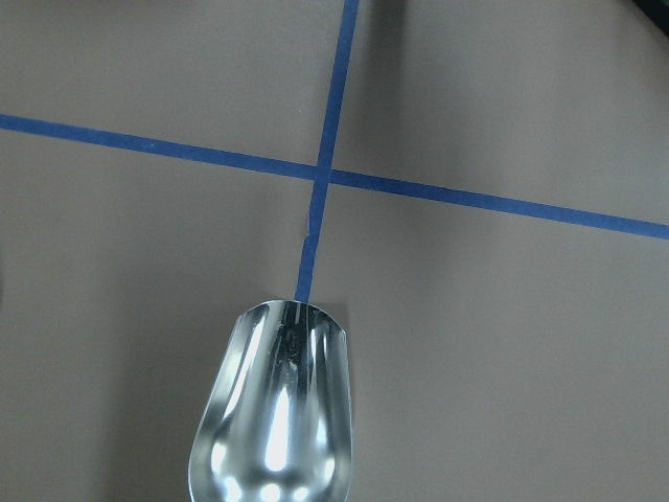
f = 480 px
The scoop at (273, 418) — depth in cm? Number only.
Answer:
30.4
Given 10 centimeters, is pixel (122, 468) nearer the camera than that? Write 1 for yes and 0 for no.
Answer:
0
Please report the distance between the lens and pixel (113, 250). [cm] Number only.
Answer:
32.8
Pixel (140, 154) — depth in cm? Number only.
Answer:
33.1
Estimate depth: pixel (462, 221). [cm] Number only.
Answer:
33.7
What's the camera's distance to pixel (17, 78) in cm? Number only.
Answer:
33.0
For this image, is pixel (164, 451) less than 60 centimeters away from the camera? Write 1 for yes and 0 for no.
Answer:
1
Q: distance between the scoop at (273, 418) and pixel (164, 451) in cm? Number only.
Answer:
8.4
